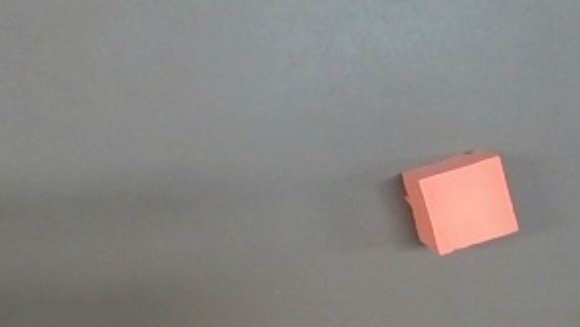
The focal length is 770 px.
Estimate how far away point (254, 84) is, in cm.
61.0
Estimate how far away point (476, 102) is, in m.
0.61
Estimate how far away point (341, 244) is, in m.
0.63
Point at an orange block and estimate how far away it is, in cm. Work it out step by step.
Location: (462, 203)
Endpoints: (414, 216), (507, 187)
Span in the image = sqrt((507 - 414)**2 + (216 - 187)**2) = 97 px
Physical span ~ 7.0 cm
Distance from the camera = focal length * physical span / span in the image = 770 * 7.0 / 97 = 55.6 cm
